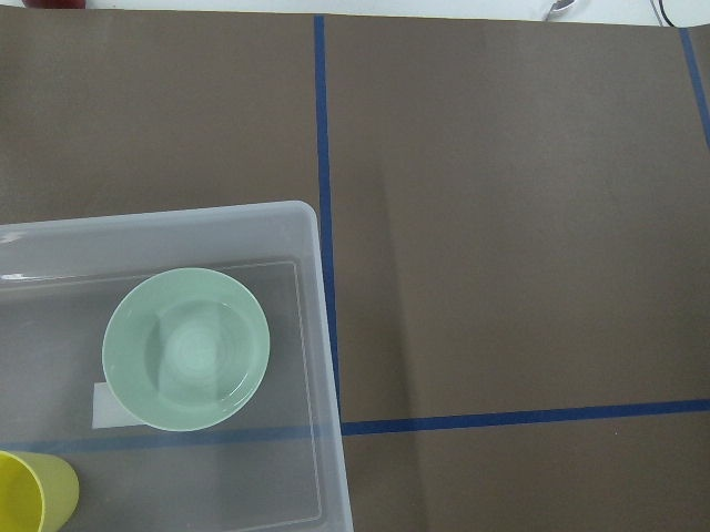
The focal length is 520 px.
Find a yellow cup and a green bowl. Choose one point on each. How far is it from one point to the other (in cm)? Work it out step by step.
Yellow cup: pixel (50, 510), depth ≈ 32.2 cm
Green bowl: pixel (185, 338), depth ≈ 42.5 cm
Difference in the image plane ≈ 10.8 cm
Depth difference = 42.5 - 32.2 = 10.3 cm
Total distance = √(difference in the image plane² + depth difference²) = √(10.8² + 10.3²) = 14.9 cm
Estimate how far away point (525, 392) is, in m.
0.442
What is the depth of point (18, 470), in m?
0.377
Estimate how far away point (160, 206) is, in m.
0.452
